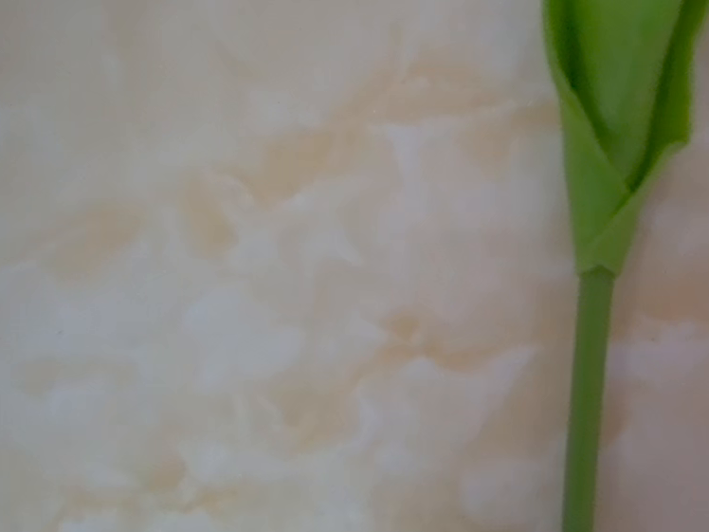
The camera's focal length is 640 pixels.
1. 9 centimetres: is the surface at (x=102, y=521) farther than that from the camera? Answer yes or no.
yes
2. 20 centimetres: is the surface at (x=178, y=520) farther than that from the camera? Answer yes or no.
no
3. 6 centimetres: is the surface at (x=510, y=261) farther than that from the camera? Answer yes or no.
yes
